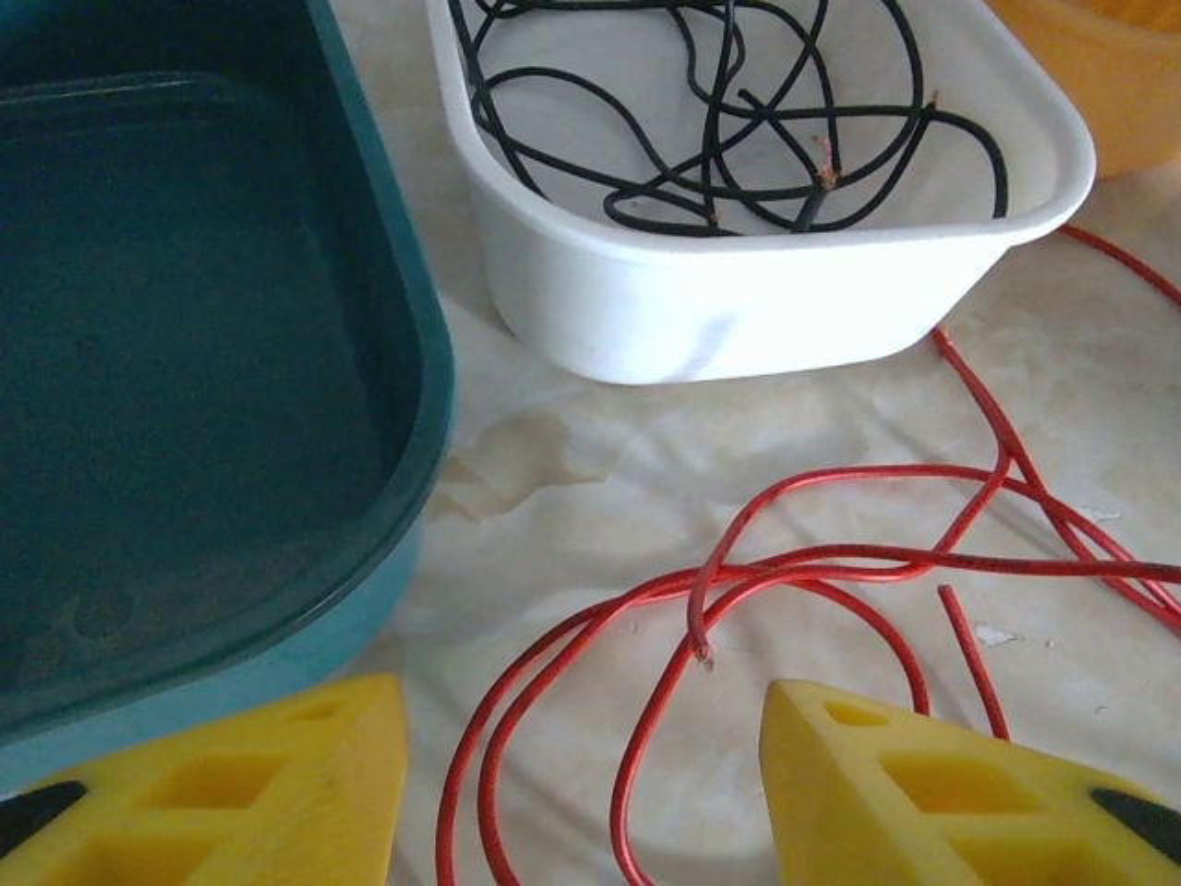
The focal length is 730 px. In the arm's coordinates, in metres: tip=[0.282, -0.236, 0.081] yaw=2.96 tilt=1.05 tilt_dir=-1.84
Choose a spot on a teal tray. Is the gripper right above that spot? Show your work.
Teal tray: pixel (224, 370)
Going straight down, the gripper lands at: (537, 794)
Error right in the image ≈ -0.088 m
Error up in the image ≈ 0.101 m
Image right, in the arm's axes = (cos(yaw), sin(yaw)) = (cos(2.96), sin(2.96)) = (-0.984, 0.181)
Image up, in the arm's axes = (-sin(yaw), cos(yaw)) = (-0.181, -0.984)
Move = error right · image right + error up · image up = -0.088 · (-0.984, 0.181) + 0.101 · (-0.181, -0.984) = (0.068, -0.115) m
Goal = tip + move = (0.282, -0.236) + (0.068, -0.115) = (0.350, -0.351) m
Distance to move = √(0.068² + (-0.115)²) = 0.134 m
Lined up (within 0.02 m)? 0.134 ≥ 0.02, so no
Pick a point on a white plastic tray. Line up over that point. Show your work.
White plastic tray: pixel (739, 298)
Going straight down, the gripper lands at: (537, 794)
Error right in the image ≈ 0.037 m
Error up in the image ≈ 0.096 m
Image right, in the arm's axes = (cos(yaw), sin(yaw)) = (cos(2.96), sin(2.96)) = (-0.984, 0.181)
Image up, in the arm's axes = (-sin(yaw), cos(yaw)) = (-0.181, -0.984)
Move = error right · image right + error up · image up = 0.037 · (-0.984, 0.181) + 0.096 · (-0.181, -0.984) = (-0.054, -0.088) m
Goal = tip + move = (0.282, -0.236) + (-0.054, -0.088) = (0.228, -0.324) m
Distance to move = √((-0.054)² + (-0.088)²) = 0.103 m
Lined up before the move (within 0.02 m)? 0.103 ≥ 0.02, so no
